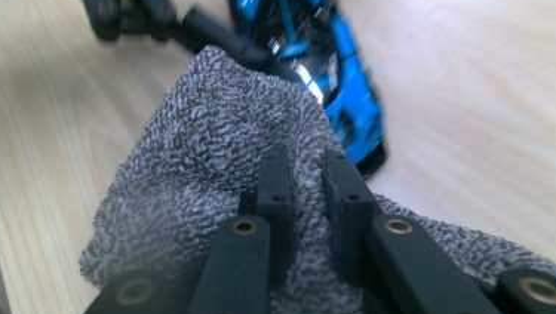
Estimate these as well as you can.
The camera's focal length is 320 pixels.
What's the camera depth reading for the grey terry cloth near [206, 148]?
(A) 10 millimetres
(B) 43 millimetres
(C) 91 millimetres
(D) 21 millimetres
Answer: (C)
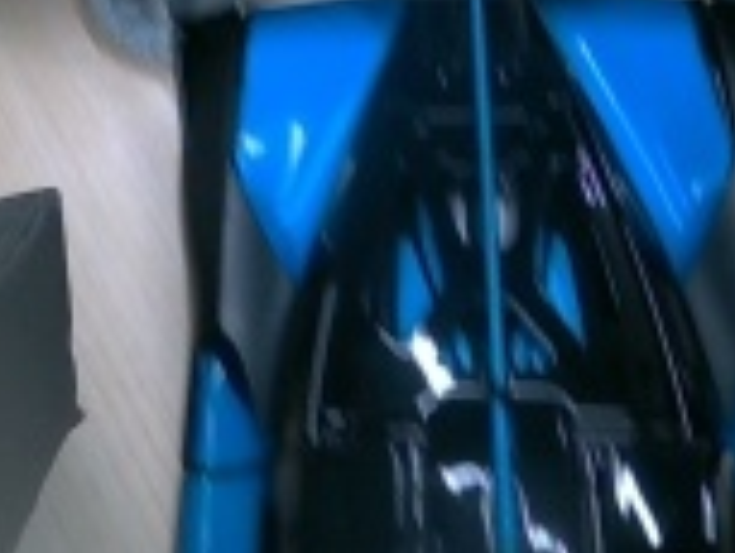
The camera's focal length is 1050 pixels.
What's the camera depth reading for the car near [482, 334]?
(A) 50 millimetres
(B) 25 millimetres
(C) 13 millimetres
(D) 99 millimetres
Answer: (D)
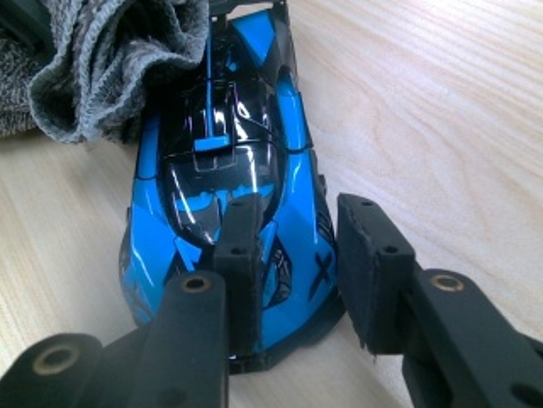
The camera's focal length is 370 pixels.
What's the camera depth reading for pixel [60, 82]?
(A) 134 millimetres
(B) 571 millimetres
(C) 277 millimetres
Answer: (A)
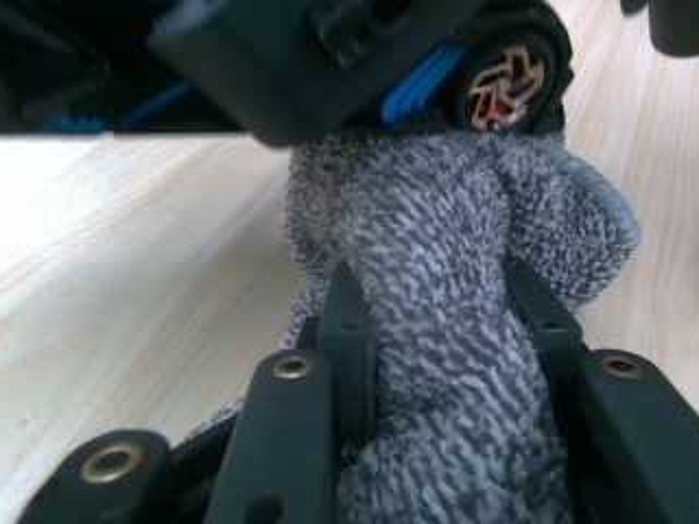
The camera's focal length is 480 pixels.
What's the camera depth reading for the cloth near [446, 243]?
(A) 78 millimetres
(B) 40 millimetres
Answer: (A)
